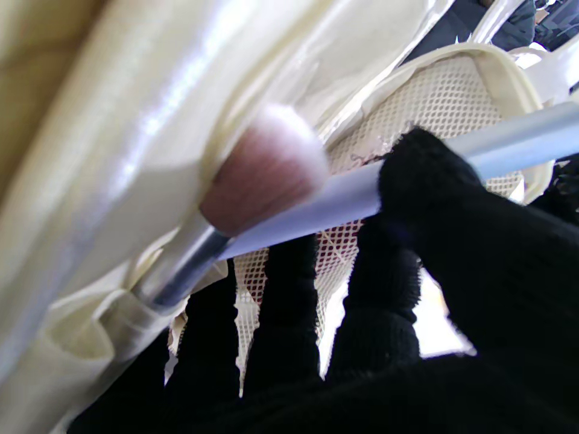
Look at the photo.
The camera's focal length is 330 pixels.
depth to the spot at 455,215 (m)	0.069
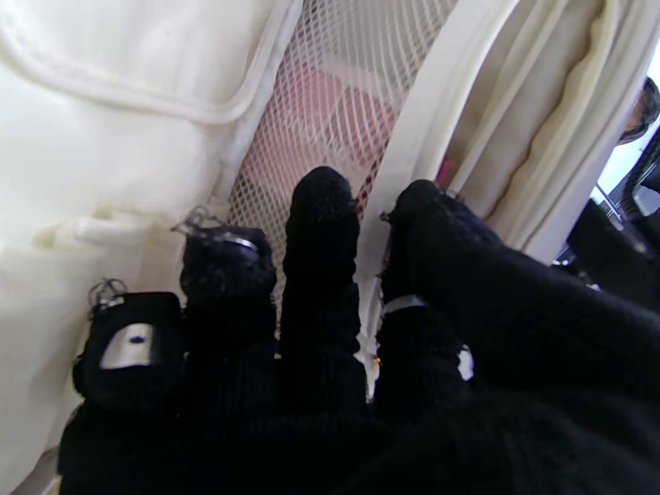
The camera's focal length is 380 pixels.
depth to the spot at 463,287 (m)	0.074
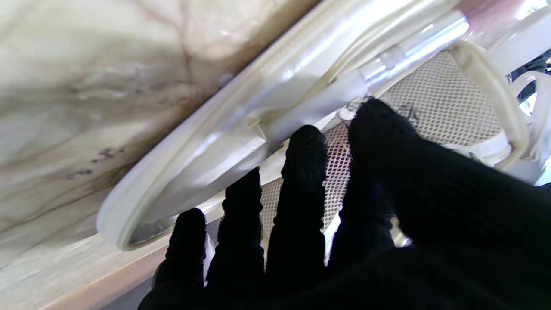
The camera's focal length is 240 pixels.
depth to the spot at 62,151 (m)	0.069
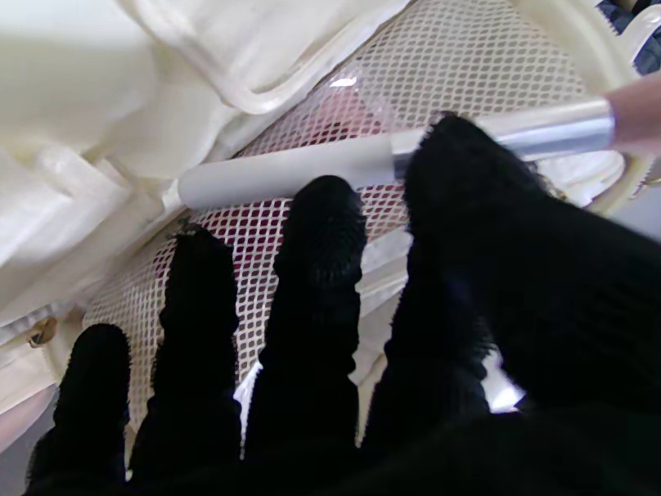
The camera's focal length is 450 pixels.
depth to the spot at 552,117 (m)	0.118
